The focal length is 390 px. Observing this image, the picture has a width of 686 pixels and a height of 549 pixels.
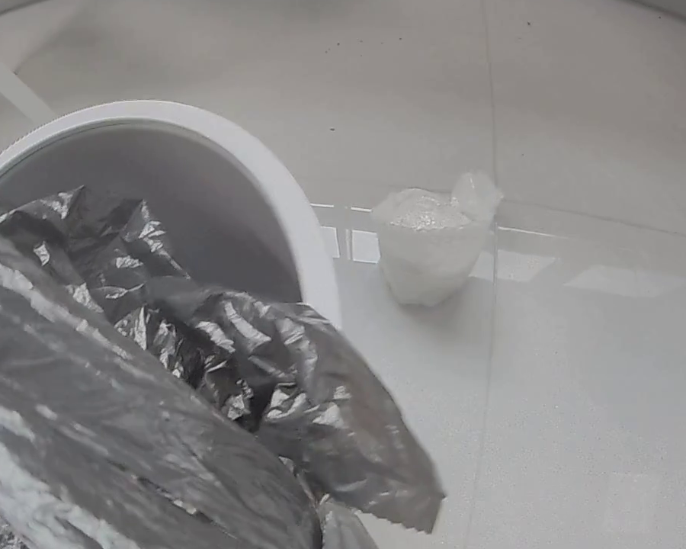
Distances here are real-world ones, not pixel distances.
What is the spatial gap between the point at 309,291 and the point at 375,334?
26.1cm

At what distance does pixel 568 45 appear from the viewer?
19.17 inches

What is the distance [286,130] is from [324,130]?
0.148 feet

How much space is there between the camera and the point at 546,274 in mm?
384

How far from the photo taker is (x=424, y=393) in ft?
1.16

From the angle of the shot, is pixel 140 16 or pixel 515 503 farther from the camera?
pixel 140 16

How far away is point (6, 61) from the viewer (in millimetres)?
569

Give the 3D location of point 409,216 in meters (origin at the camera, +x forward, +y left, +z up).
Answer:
(0.314, -0.053, 0.046)

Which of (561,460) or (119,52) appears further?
(119,52)

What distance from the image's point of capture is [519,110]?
0.45 metres

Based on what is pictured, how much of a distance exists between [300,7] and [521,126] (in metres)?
0.36

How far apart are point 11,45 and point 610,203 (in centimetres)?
106.8

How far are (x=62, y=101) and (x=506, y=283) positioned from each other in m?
0.68

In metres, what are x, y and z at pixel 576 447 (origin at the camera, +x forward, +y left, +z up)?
(0.329, -0.227, -0.160)

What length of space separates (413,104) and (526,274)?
237 millimetres

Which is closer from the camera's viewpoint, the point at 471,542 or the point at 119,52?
the point at 471,542

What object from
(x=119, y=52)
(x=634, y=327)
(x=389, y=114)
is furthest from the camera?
(x=119, y=52)

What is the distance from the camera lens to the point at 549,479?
0.32 m

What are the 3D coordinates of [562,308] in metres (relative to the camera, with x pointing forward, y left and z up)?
(0.372, -0.221, -0.031)

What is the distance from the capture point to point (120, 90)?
502 mm

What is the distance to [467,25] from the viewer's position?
1.647 feet

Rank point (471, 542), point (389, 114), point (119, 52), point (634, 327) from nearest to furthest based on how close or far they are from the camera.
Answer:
point (471, 542), point (634, 327), point (389, 114), point (119, 52)

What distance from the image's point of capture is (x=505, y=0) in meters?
0.52
